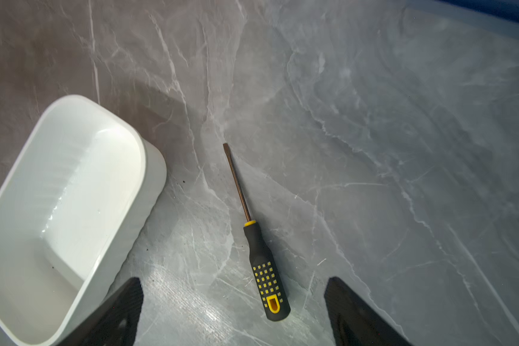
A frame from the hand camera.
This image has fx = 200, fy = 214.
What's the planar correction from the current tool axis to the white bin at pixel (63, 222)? The alignment correction needed for the white bin at pixel (63, 222) in the gripper's own frame is 253 millimeters to the left and 104 millimeters down.
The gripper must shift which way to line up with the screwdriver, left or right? From the hand's current position, the screwdriver is to the right.
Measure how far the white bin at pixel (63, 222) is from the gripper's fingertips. The white bin is located 324 millimeters from the end effector's fingertips.
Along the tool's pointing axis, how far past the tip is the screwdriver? Projected onto the approach axis, the distance from the fingertips to the screwdriver comes to 78 millimeters.
